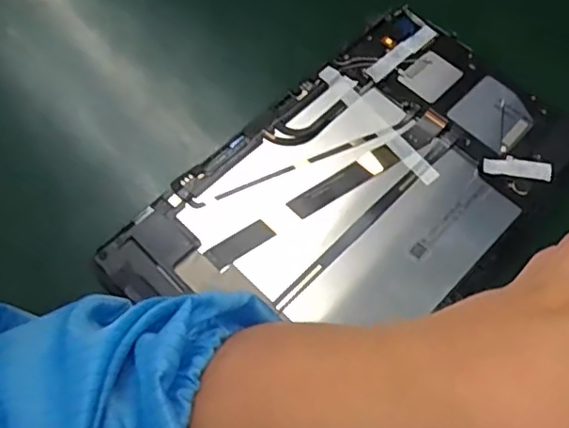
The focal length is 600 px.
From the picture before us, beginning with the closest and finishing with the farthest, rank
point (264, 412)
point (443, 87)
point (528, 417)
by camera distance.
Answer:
point (528, 417)
point (264, 412)
point (443, 87)

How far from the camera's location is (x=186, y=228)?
30.9 cm

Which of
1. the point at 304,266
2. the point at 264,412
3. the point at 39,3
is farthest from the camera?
the point at 39,3

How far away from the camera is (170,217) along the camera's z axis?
31.5cm

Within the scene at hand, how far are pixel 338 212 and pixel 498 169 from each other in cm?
9.0

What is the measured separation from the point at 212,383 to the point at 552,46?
297mm

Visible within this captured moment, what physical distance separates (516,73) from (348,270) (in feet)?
0.535

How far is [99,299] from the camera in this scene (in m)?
0.253

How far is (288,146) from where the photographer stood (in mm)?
332

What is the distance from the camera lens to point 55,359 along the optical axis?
218mm

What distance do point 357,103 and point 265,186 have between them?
7.5 centimetres

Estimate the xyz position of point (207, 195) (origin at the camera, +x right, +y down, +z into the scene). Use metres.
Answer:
(-0.040, -0.010, 0.321)

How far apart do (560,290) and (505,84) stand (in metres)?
0.181

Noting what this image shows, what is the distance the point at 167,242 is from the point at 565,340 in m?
0.195

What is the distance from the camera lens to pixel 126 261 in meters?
0.308

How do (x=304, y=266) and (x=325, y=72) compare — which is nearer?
(x=304, y=266)

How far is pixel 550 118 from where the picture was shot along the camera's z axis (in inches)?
12.89

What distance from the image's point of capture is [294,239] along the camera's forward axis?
1.008 feet

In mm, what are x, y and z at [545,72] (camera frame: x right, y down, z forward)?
(159, -86, 349)

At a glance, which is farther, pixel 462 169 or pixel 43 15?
pixel 43 15

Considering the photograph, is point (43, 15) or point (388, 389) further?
point (43, 15)

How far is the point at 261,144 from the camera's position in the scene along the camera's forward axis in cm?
33.2

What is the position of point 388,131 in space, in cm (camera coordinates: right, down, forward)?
(5.8, -4.6, 33.2)
